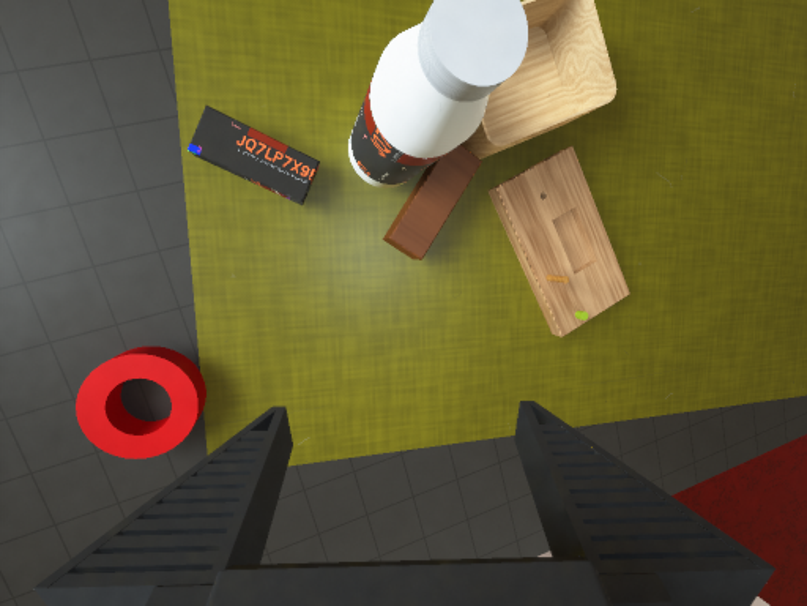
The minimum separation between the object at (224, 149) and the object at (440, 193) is 2.1 inches.
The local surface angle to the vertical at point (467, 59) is 90 degrees.
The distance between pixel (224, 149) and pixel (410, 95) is 4.9 inches.
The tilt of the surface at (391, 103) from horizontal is 71 degrees.
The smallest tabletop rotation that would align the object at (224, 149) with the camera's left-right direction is 24 degrees.
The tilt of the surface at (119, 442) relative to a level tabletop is 0 degrees.
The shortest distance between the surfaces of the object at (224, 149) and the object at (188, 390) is 4.2 inches.
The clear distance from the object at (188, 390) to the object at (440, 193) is 5.3 inches.
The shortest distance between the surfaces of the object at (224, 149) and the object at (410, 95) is 0.8 inches.
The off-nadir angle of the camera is 15 degrees.
